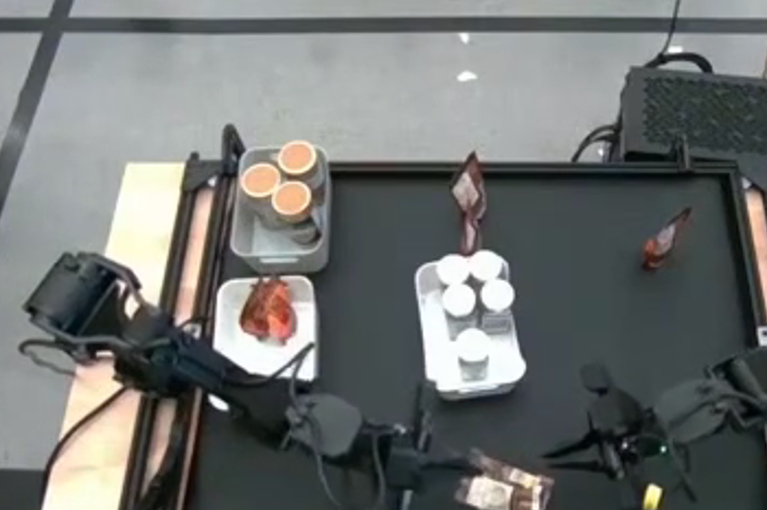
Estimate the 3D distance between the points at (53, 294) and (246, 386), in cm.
20.9
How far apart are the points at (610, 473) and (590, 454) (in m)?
0.031
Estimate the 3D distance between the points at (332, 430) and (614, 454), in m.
0.322
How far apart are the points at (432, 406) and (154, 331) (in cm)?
30.1
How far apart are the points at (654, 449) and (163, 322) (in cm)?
53.8
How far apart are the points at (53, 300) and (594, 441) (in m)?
0.592
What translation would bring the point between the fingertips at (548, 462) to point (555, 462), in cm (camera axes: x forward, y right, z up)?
-1.0, 0.7, 0.3
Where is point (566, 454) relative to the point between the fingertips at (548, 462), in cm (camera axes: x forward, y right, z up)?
-0.9, 2.0, 1.3
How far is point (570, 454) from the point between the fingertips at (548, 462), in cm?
2.9
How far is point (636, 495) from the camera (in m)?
0.744
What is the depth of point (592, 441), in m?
0.821
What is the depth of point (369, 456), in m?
0.781
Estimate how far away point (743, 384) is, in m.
0.754
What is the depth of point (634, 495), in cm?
74.3
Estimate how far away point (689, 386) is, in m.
0.707
